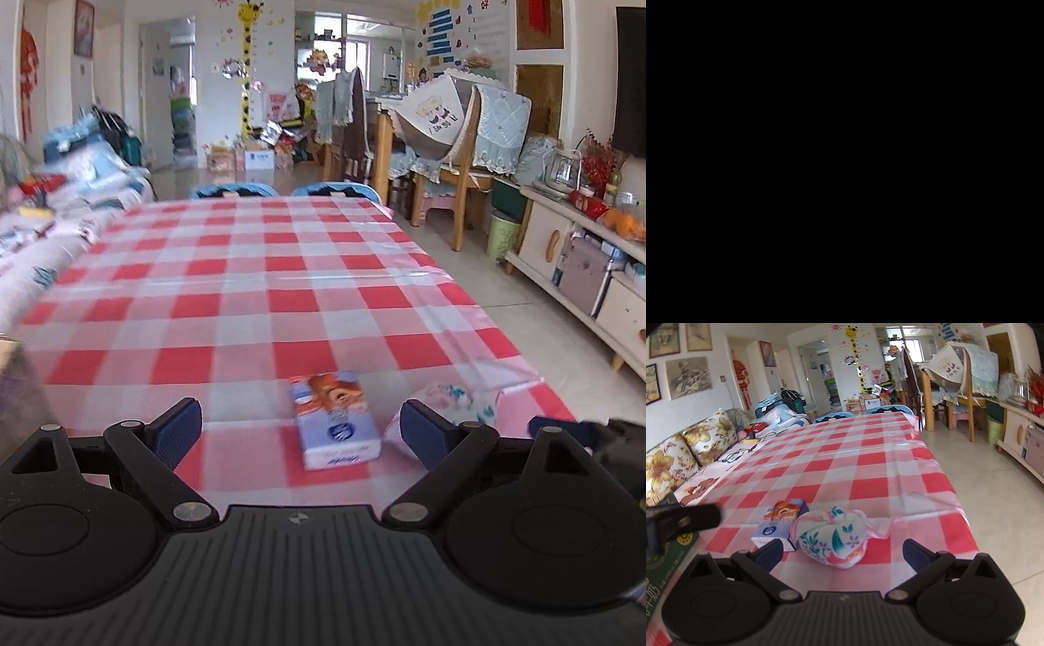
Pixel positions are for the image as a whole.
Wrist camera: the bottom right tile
Based on this photo, what's the distance between the spot at pixel [772, 385] and the blue tissue pack near [781, 523]?
A) 156.3 cm B) 292.0 cm
B)
is the blue tissue pack near [781, 523] more distant from the lens than the spot at pixel [772, 385]
A) No B) Yes
A)
Compare the depth of the spot at pixel [865, 361] and the spot at pixel [716, 494]. Which is farther?
A) the spot at pixel [865, 361] B) the spot at pixel [716, 494]
A)
How far back from the lens is the spot at pixel [845, 451]?
A) 38.7 cm B) 63.1 cm C) 23.8 cm D) 102.7 cm
A)
